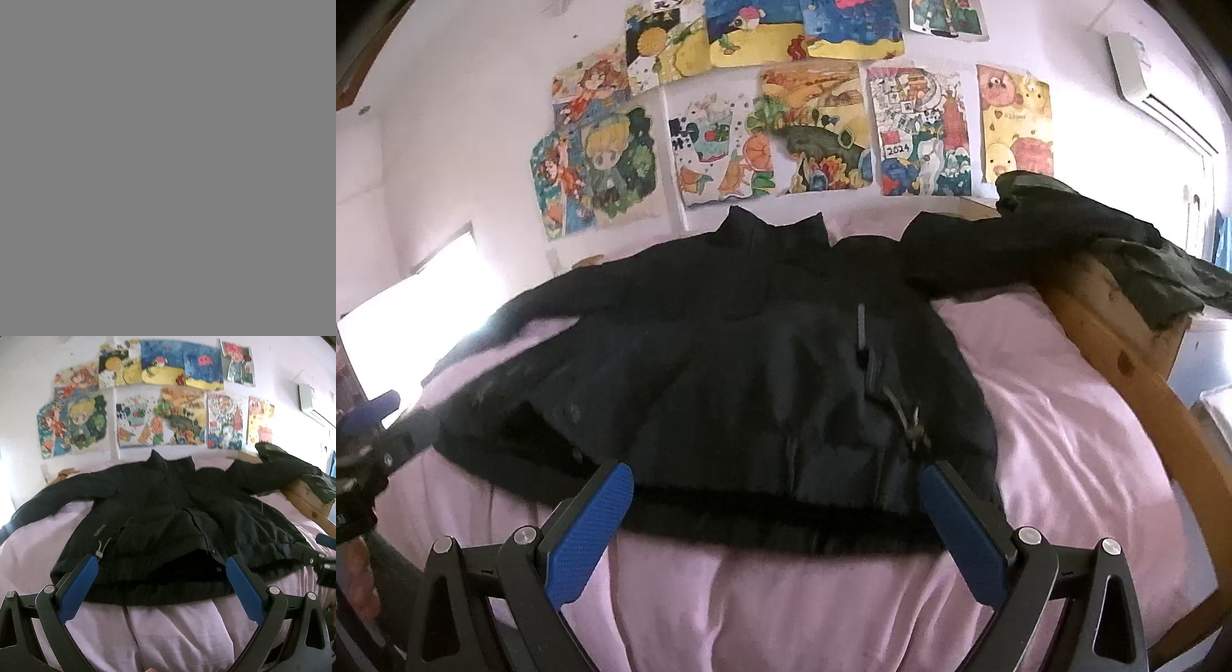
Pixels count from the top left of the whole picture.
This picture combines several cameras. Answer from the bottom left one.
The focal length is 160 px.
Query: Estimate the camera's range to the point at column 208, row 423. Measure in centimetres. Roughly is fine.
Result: Looks like 86 centimetres.
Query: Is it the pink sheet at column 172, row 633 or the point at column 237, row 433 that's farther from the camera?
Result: The point at column 237, row 433 is more distant.
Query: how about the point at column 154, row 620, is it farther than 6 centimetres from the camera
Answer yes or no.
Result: Yes
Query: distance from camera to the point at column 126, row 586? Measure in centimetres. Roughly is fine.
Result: The depth is 17 centimetres.
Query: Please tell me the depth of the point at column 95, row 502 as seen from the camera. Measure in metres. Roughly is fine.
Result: It's about 0.42 metres away.
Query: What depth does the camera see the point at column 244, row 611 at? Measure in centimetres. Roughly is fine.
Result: Looks like 17 centimetres.
